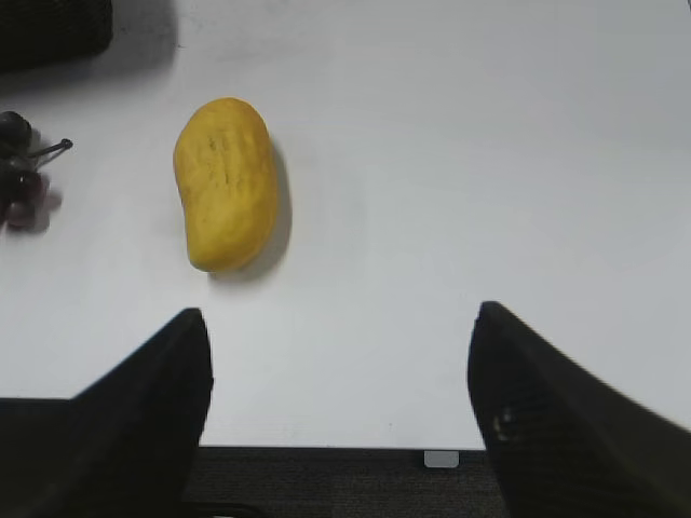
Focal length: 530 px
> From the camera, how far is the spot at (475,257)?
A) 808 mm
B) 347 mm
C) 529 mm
B
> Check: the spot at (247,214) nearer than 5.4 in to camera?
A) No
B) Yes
A
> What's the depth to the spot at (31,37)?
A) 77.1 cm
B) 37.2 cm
B
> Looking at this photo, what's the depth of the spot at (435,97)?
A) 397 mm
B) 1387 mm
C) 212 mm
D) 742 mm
A
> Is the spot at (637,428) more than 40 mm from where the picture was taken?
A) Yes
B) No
A
